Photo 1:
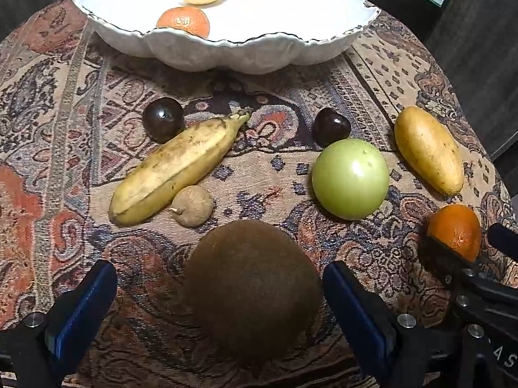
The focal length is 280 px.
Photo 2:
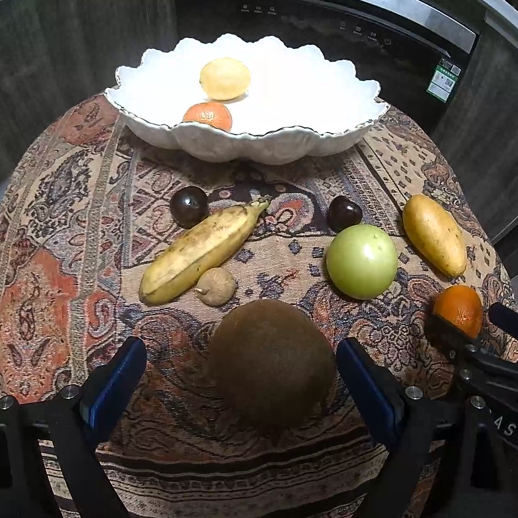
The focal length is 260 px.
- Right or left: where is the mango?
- right
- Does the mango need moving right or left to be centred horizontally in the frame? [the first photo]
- left
